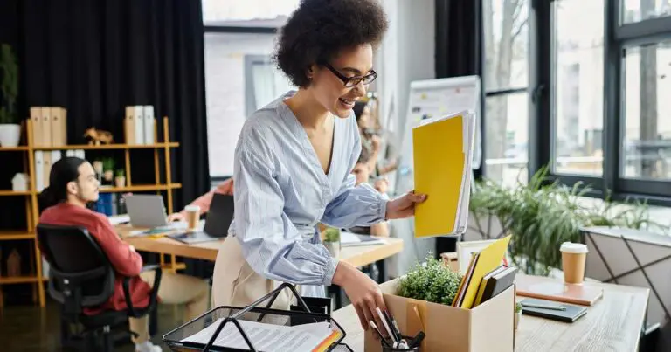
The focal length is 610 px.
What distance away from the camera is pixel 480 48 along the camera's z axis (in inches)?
200

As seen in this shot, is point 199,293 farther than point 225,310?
Yes

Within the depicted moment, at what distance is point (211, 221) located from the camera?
10.8 ft

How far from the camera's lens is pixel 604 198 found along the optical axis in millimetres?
3871

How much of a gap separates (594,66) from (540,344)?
3.11m

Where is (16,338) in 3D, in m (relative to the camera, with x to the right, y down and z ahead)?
(-2.23, 1.14, 4.27)

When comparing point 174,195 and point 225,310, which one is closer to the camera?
point 225,310

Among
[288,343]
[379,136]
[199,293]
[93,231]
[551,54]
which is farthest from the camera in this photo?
[379,136]

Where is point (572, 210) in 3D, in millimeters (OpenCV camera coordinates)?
(1375, 198, 3541)

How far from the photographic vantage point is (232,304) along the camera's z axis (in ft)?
5.15

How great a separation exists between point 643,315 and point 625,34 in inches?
101

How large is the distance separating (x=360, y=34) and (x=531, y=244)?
2.58 m

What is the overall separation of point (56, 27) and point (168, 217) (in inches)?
105

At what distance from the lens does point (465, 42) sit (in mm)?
5156

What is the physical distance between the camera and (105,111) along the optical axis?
5684 mm

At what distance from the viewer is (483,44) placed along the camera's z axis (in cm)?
510

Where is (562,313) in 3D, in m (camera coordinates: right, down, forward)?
(0.60, 0.36, 1.60)

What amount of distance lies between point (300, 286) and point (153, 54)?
460 cm

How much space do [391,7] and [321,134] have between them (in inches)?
161

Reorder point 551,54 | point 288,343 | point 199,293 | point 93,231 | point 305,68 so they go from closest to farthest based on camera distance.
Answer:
point 288,343 < point 305,68 < point 93,231 < point 199,293 < point 551,54

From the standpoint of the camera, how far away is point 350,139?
168 centimetres

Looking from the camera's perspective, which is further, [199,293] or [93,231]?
[199,293]

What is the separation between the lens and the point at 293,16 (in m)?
1.42
